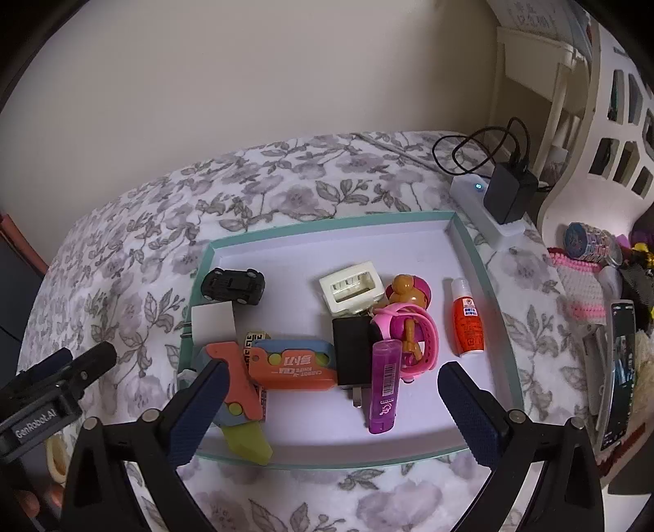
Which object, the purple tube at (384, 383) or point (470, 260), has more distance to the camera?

Point (470, 260)

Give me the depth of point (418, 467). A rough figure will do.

6 inches

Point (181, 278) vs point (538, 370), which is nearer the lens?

Point (538, 370)

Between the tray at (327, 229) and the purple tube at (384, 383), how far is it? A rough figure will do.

7 inches

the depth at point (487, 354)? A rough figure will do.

8 inches

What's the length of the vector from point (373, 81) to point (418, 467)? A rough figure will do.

24 inches

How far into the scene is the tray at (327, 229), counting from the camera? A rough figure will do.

11 inches

